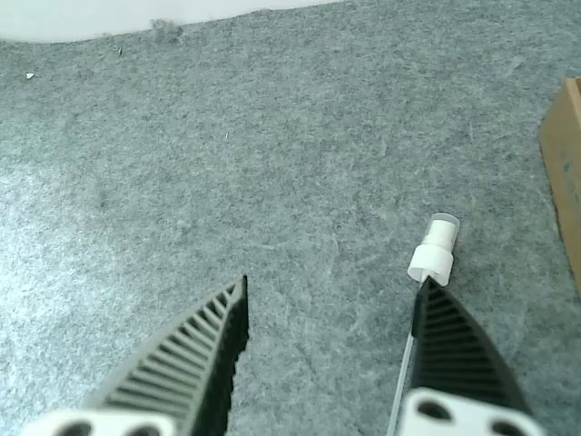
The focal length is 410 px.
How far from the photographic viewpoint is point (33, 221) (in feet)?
0.992

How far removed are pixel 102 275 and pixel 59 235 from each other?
0.051 metres

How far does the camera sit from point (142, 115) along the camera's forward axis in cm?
32.1

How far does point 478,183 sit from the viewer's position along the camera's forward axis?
0.248 metres

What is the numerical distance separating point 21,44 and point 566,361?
495mm

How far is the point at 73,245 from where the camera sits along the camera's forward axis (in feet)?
0.935

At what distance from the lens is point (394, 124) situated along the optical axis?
277mm

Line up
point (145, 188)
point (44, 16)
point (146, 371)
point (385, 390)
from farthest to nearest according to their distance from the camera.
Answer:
point (44, 16) → point (145, 188) → point (385, 390) → point (146, 371)

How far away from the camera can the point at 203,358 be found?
9.2 cm

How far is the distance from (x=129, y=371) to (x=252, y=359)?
151mm

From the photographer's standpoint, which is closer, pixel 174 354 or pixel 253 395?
pixel 174 354

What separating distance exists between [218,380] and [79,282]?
0.218 meters

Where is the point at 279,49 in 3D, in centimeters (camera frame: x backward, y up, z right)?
(-32.6, 13.7, -0.8)

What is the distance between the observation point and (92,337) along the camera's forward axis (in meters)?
0.256

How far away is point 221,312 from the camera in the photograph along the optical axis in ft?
0.357

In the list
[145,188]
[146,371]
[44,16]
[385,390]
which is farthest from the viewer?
[44,16]

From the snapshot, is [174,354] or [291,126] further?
[291,126]

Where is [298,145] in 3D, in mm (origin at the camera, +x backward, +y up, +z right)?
(-284, 53, 6)

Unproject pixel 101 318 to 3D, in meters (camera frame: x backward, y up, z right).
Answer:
(-0.260, -0.061, -0.119)

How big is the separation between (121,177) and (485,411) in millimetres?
284

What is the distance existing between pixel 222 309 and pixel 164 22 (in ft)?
1.112

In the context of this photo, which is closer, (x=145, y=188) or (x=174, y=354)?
(x=174, y=354)

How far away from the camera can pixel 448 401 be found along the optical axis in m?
0.074
